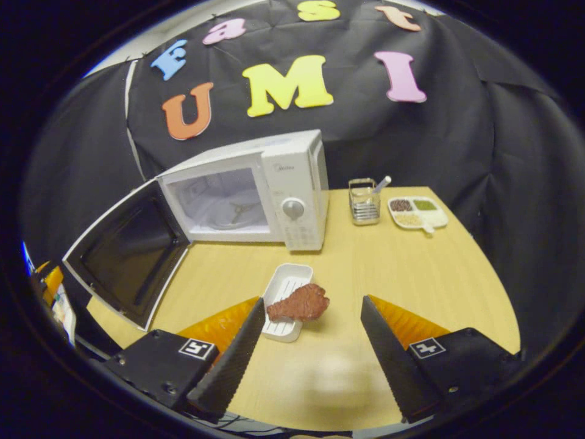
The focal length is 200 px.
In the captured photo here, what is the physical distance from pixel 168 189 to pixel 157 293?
0.999ft

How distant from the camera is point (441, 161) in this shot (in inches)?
23.98

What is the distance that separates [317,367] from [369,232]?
0.37 meters

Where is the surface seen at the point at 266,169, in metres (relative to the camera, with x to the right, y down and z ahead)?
(-0.047, -0.102, 0.335)

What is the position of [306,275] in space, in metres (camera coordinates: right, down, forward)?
(0.026, 0.119, 0.353)

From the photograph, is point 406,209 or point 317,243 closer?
point 317,243

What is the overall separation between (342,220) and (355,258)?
0.544ft

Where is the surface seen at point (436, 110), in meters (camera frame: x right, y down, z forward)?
(0.565, -0.511, 0.493)

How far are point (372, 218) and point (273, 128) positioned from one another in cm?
58.5

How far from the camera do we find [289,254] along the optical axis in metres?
0.45

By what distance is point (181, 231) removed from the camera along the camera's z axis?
50.6cm

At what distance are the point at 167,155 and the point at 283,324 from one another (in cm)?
107.3

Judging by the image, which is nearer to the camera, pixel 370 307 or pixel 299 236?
pixel 370 307

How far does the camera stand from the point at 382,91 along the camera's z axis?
1.744 feet

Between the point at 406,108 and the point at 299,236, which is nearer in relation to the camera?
the point at 299,236

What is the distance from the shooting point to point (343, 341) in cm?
23.7

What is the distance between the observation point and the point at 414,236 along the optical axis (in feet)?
1.35

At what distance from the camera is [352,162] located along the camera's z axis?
738 mm

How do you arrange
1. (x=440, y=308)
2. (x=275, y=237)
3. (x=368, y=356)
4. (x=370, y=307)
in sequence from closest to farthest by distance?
(x=370, y=307), (x=368, y=356), (x=440, y=308), (x=275, y=237)

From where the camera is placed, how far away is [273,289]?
0.33m

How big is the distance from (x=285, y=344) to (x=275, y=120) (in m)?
0.84

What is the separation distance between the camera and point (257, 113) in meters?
0.71

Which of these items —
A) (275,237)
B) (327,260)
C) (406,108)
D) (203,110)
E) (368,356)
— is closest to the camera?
(368,356)
